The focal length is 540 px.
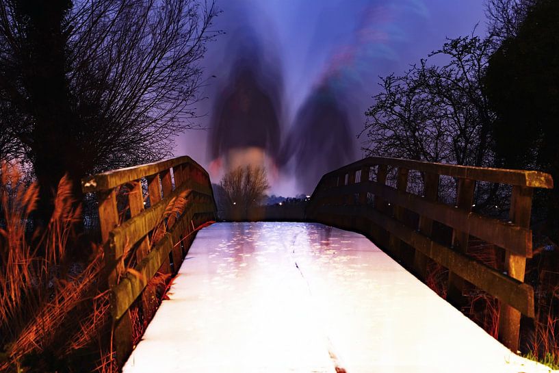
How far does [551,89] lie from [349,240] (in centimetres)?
888

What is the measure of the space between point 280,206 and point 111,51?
68320 mm

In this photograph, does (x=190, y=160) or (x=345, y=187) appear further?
(x=345, y=187)

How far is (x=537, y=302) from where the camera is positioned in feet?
31.0

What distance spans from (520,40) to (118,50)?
35.2ft

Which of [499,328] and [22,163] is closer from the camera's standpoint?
[499,328]

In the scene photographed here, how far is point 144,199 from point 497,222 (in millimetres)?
3073

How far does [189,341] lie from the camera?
13.0ft

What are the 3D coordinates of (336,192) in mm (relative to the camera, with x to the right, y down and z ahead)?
(1304, 140, 12227)

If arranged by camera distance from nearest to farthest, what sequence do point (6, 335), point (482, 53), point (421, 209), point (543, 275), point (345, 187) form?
point (6, 335), point (421, 209), point (345, 187), point (543, 275), point (482, 53)

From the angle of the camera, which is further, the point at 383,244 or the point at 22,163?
the point at 22,163

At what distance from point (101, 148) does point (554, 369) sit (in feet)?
36.4

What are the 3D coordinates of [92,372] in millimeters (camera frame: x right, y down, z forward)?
(-1336, 1331, 3852)

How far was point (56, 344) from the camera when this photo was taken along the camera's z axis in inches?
175

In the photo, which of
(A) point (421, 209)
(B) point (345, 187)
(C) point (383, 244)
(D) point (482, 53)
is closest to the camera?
(A) point (421, 209)

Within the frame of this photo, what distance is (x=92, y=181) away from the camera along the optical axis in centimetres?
353

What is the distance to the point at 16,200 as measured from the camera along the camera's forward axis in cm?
443

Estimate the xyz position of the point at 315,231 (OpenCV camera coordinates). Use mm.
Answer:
(674, 840, 10016)

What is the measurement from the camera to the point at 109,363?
407 cm

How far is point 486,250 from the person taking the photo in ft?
35.9

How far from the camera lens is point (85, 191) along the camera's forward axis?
346cm

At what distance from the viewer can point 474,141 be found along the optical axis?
17.0m

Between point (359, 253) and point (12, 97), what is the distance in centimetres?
800
